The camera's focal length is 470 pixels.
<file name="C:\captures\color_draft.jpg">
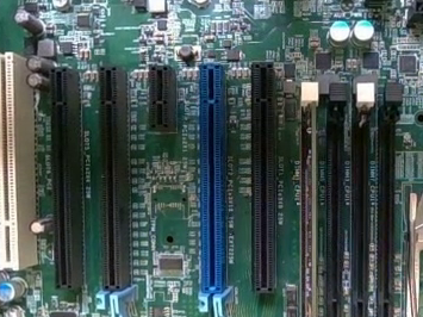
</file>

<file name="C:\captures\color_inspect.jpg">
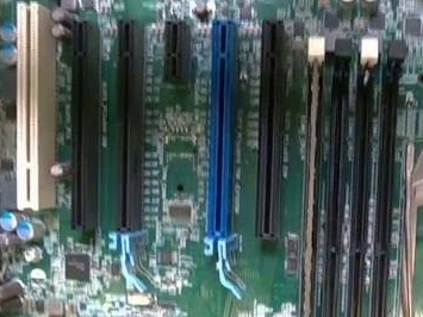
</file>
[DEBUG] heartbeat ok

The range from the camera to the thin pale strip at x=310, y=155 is 0.195 metres.
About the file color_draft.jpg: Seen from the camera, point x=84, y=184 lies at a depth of 0.203 metres.
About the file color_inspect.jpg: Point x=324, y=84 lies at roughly 0.195 metres from the camera.
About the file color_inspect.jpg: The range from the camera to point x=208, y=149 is 0.206 metres.
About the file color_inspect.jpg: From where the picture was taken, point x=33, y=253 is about 0.220 metres away.
